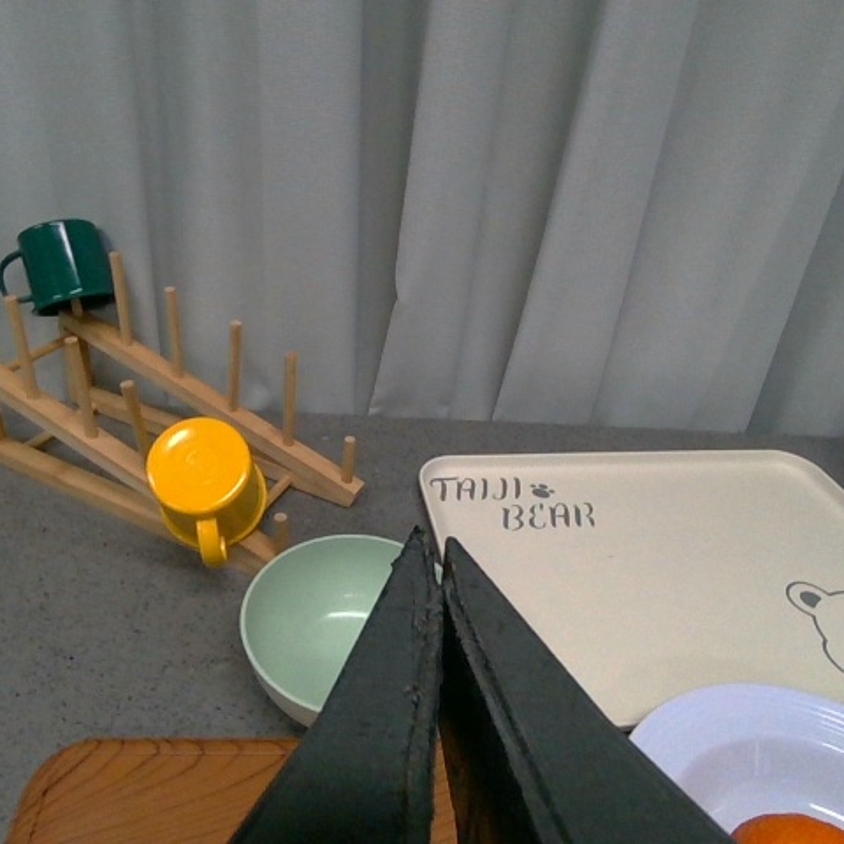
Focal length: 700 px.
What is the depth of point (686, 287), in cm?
63.8
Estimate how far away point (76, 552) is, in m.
0.524
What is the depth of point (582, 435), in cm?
71.0
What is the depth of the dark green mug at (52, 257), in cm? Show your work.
Real span ≈ 7.9 cm
Edge pixels: (47, 223), (60, 313)
Span in the image = √((60 - 47)² + (313 - 223)²) = 91 px
Distance from the camera = focal length · real span / span in the image = 700 · 7.9 / 91 = 60.8 cm
